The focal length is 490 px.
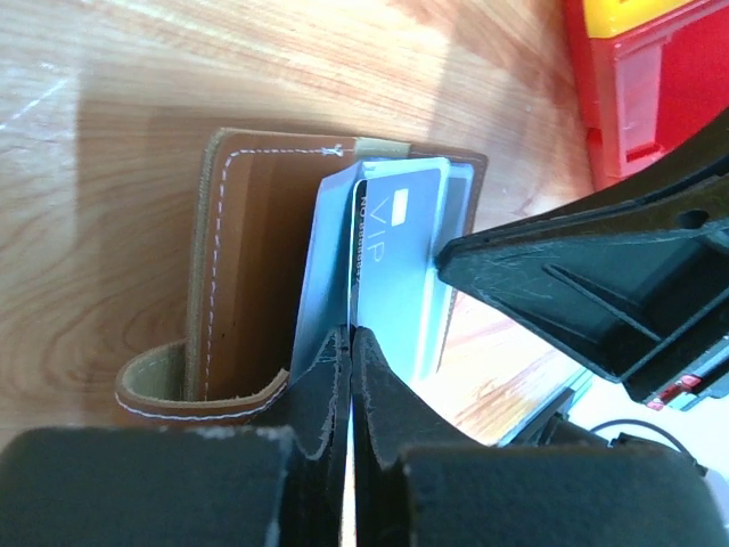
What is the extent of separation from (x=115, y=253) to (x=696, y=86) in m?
0.33

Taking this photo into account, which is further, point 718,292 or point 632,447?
point 718,292

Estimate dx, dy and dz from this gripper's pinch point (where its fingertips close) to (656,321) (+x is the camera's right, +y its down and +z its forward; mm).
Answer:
(108, -2, 26)

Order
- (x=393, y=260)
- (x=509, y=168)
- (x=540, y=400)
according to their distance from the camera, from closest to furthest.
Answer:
1. (x=393, y=260)
2. (x=509, y=168)
3. (x=540, y=400)

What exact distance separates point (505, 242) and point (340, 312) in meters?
0.07

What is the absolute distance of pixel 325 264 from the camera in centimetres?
12.5

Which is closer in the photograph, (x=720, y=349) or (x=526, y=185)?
(x=720, y=349)

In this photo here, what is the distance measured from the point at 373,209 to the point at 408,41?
0.06 meters

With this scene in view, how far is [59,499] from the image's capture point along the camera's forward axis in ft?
0.10

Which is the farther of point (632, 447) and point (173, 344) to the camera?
point (173, 344)

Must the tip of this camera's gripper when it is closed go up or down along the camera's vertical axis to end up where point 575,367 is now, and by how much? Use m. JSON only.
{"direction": "down", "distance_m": 0.097}

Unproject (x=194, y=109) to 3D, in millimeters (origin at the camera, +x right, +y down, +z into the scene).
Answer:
(-36, -34, 102)

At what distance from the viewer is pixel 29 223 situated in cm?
8.5

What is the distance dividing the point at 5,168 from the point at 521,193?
238mm

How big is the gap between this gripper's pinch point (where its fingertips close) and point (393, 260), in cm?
2.8

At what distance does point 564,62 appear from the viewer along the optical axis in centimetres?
25.3

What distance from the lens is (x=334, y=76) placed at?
0.431 ft

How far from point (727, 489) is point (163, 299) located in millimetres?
517

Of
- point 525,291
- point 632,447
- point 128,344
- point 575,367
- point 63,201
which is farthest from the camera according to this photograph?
point 575,367

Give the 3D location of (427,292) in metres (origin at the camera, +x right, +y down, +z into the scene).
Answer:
(0.024, 0.007, 0.188)

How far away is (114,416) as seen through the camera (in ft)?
0.37

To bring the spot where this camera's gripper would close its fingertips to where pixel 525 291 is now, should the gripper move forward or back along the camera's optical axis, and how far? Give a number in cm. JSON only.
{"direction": "forward", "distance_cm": 3.2}

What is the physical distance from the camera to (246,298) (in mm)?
114

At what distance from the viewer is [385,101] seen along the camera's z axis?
5.98 inches

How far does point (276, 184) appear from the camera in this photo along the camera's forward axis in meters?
0.11

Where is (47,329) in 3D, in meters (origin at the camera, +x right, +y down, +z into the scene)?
(-0.062, 0.011, 0.094)

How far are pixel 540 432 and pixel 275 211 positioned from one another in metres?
0.48
